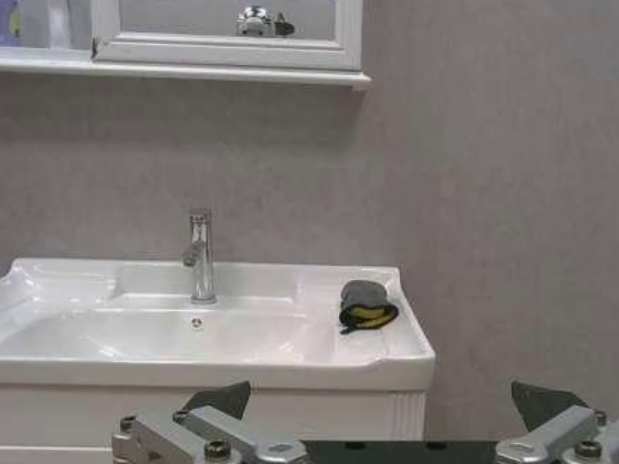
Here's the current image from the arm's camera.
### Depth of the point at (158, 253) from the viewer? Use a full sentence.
Along the camera's viewing axis, the point at (158, 253) is 1177 mm out.

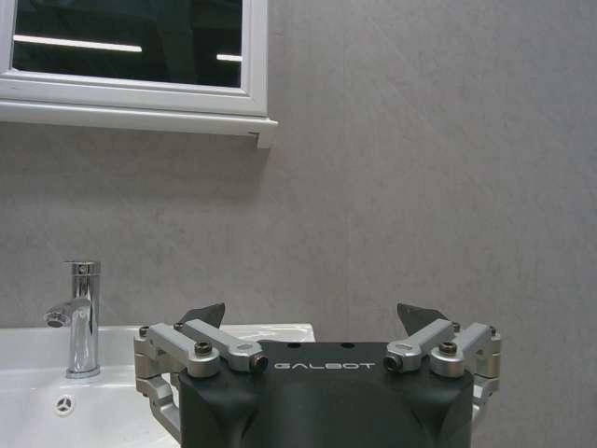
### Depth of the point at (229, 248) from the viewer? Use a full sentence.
Along the camera's viewing axis, the point at (229, 248) is 721 mm out.

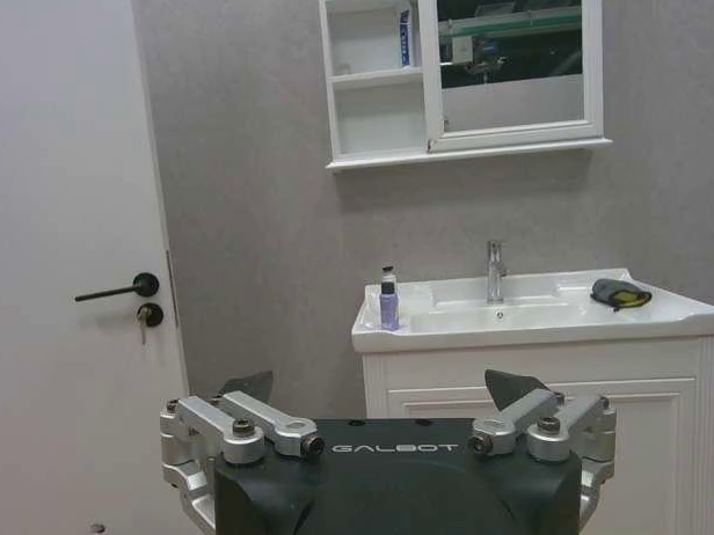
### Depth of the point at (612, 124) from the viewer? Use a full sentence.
Along the camera's viewing axis, the point at (612, 124) is 1315 mm out.

